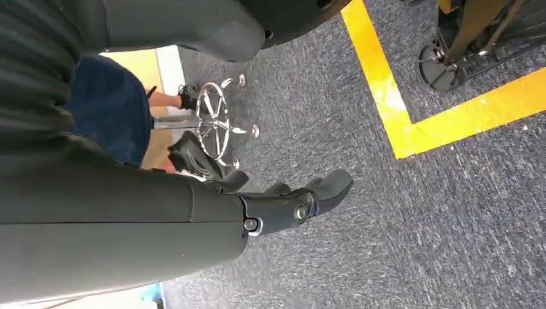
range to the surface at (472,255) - 497 mm
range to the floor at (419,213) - 565 mm
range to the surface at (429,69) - 513 mm
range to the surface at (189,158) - 1136 mm
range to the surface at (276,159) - 910 mm
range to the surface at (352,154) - 682 mm
